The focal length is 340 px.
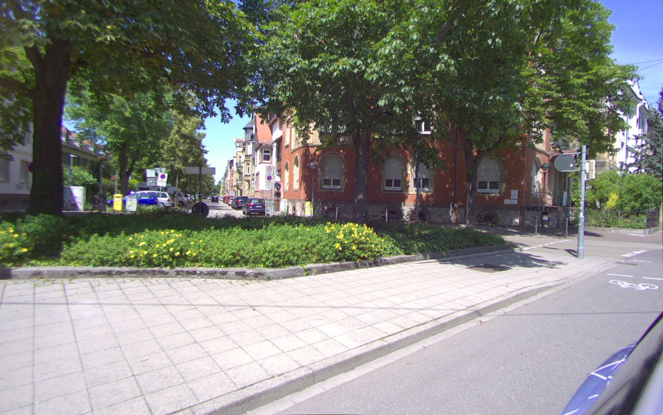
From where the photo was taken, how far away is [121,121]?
36.9m

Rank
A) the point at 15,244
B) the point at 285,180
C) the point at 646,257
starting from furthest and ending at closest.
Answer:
the point at 285,180 > the point at 646,257 > the point at 15,244

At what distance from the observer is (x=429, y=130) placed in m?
10.2

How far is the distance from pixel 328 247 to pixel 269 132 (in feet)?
153

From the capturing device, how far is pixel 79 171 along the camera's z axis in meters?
39.7

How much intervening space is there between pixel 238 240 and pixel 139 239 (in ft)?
5.37

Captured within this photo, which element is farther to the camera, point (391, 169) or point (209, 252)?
point (391, 169)

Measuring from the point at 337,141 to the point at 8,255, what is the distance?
19.0 m

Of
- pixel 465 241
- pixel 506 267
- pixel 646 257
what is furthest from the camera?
pixel 646 257

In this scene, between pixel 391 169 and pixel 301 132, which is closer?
pixel 301 132

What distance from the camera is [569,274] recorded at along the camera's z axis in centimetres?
808

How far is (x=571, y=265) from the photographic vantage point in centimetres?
935

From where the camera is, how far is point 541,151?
2398 cm

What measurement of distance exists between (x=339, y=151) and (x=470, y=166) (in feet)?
30.5

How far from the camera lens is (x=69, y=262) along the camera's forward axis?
5.34 metres

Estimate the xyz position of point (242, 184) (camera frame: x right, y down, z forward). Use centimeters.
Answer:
(-1849, -411, 7495)

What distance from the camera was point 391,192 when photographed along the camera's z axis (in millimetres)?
24929

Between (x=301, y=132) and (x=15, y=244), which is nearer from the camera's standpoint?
(x=15, y=244)

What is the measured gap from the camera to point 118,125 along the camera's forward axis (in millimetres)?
36022

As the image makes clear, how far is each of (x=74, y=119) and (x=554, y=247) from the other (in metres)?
43.7

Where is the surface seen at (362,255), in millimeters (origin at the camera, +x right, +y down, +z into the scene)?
(735, 1030, 7079)

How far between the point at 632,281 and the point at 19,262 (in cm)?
1155

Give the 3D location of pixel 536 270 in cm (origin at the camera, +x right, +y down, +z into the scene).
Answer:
(501, 154, 819)
